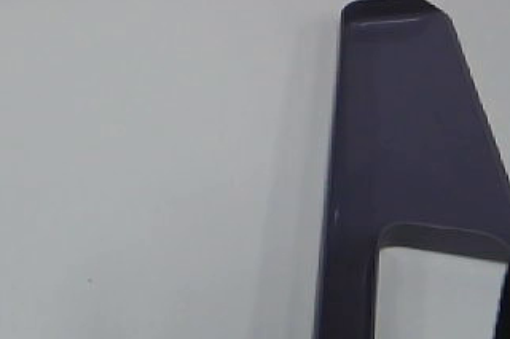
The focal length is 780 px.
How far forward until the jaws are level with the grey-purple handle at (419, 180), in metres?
approximately 0.324 m

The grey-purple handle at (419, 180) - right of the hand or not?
yep

